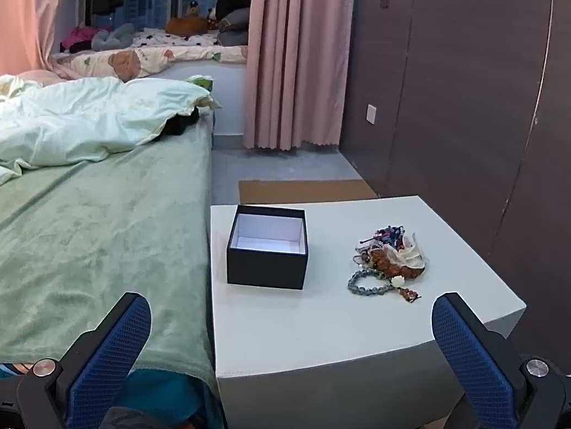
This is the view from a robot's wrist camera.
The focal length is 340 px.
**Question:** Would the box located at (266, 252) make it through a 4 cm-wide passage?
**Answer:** No.

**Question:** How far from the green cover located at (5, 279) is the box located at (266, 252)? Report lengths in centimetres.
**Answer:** 40.7 cm.

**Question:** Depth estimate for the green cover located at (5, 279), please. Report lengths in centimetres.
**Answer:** 36.5 cm.

